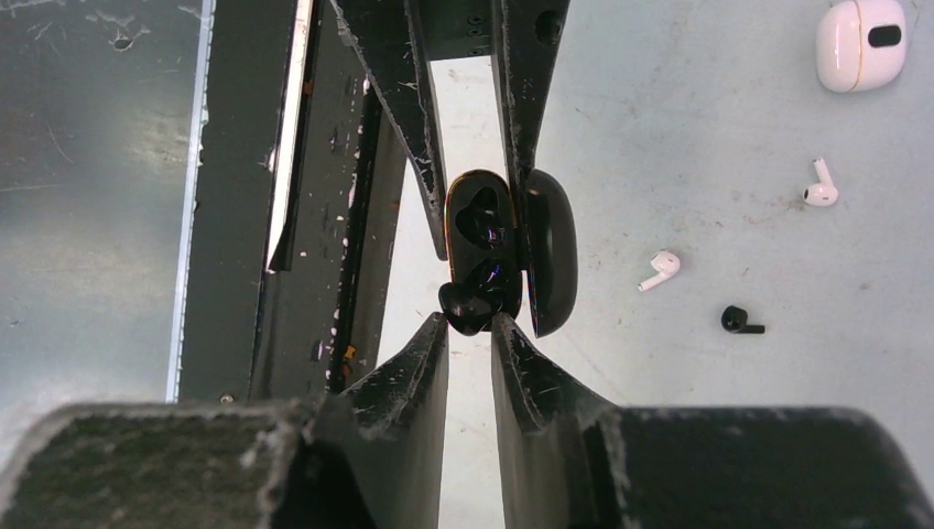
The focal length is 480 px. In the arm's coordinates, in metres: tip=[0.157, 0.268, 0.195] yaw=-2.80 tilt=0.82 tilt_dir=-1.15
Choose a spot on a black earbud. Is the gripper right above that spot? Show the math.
Black earbud: at (468, 306)
Where the gripper would land: (469, 320)
Error right in the picture ≈ -0.001 m
Error up in the picture ≈ 0.004 m
Picture right, in the arm's axes = (cos(yaw), sin(yaw)) = (cos(-2.80), sin(-2.80)) = (-0.942, -0.335)
Picture up, in the arm's axes = (-sin(yaw), cos(yaw)) = (0.335, -0.942)
Move = error right × picture right + error up × picture up = -0.001 × (-0.942, -0.335) + 0.004 × (0.335, -0.942) = (0.002, -0.003) m
Target = tip + move = (0.157, 0.268) + (0.002, -0.003) = (0.159, 0.265) m
Length of the move = √(0.002² + (-0.003)²) = 0.004 m
Lined up (within 0.02 m)? 0.004 < 0.02, so yes
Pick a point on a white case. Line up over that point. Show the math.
White case: at (860, 42)
Where the gripper would land: (469, 320)
Error right in the picture ≈ 0.218 m
Error up in the picture ≈ 0.139 m
Picture right, in the arm's axes = (cos(yaw), sin(yaw)) = (cos(-2.80), sin(-2.80)) = (-0.942, -0.335)
Picture up, in the arm's axes = (-sin(yaw), cos(yaw)) = (0.335, -0.942)
Move = error right × picture right + error up × picture up = 0.218 × (-0.942, -0.335) + 0.139 × (0.335, -0.942) = (-0.159, -0.204) m
Target = tip + move = (0.157, 0.268) + (-0.159, -0.204) = (-0.002, 0.064) m
Length of the move = √((-0.159)² + (-0.204)²) = 0.259 m
Already lined up (within 0.02 m)? 0.259 ≥ 0.02, so no
